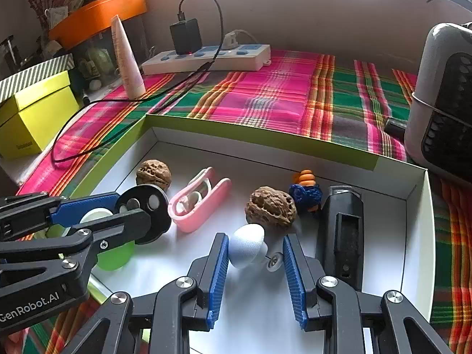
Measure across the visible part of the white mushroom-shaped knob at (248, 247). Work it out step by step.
Real size ≈ 1.9 cm
Edge pixels: (237, 229), (256, 260)
Size in pixels = sqrt((256 - 237)^2 + (260 - 229)^2) = 36 px
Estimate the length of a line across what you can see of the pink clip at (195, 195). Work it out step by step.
Real size ≈ 2.6 cm
Edge pixels: (186, 186), (213, 213)
Size in pixels = sqrt((213 - 186)^2 + (213 - 186)^2) = 38 px
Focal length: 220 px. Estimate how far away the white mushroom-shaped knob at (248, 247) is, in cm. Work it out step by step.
Distance = focal length * real size / size in pixels = 220 * 1.9 / 36 = 11.6 cm
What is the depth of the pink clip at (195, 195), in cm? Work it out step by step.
Distance = focal length * real size / size in pixels = 220 * 2.6 / 38 = 15.1 cm
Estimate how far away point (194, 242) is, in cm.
13.9
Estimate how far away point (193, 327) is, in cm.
6.5
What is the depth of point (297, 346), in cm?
9.3
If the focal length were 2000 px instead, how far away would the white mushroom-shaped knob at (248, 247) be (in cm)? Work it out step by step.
Distance = focal length * real size / size in pixels = 2000 * 1.9 / 36 = 105.6 cm
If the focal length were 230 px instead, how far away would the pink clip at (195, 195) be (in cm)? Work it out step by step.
Distance = focal length * real size / size in pixels = 230 * 2.6 / 38 = 15.7 cm
